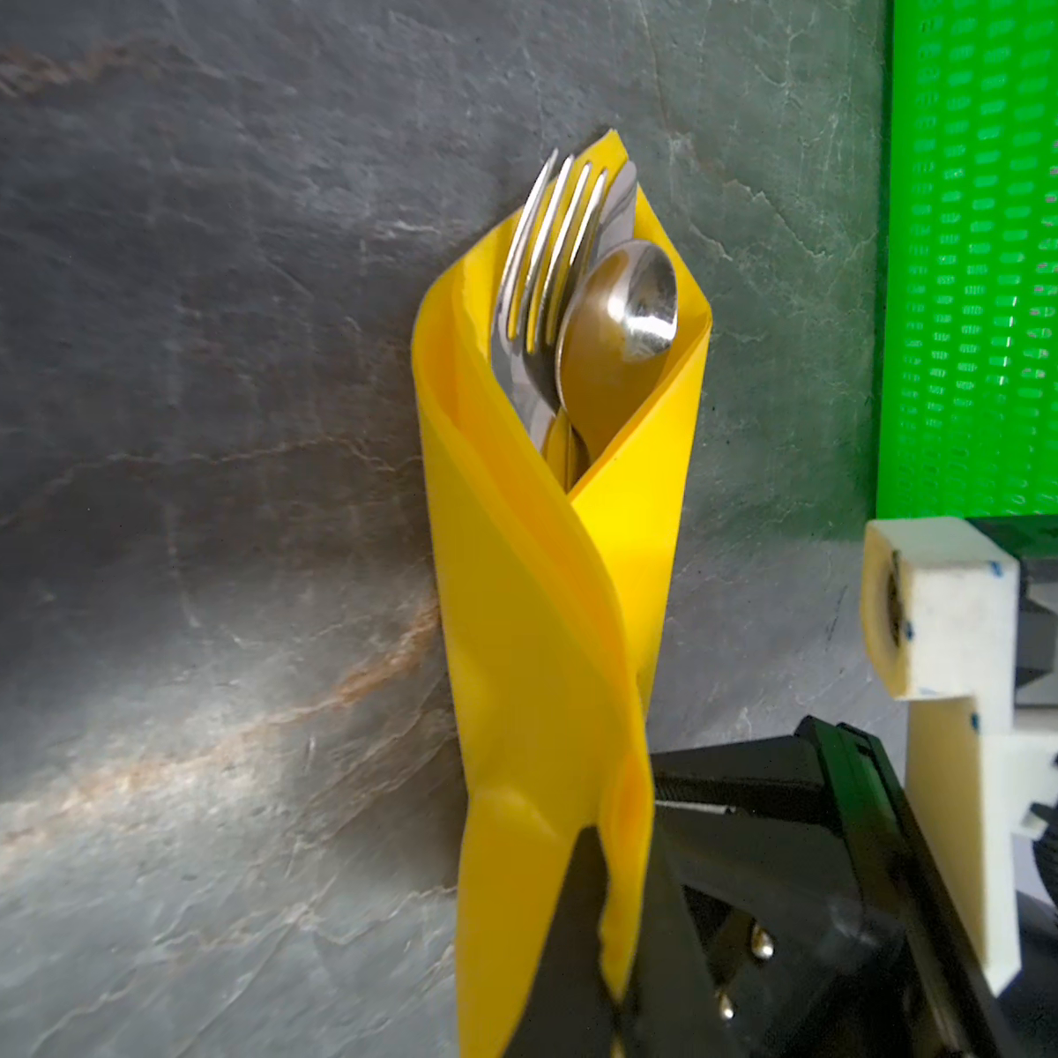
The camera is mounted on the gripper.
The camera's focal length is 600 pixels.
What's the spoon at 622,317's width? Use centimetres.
2.7 cm.
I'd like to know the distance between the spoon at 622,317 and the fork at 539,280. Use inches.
0.8 in.
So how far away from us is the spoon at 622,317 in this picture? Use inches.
5.6 in.
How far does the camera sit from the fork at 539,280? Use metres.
0.143 m.
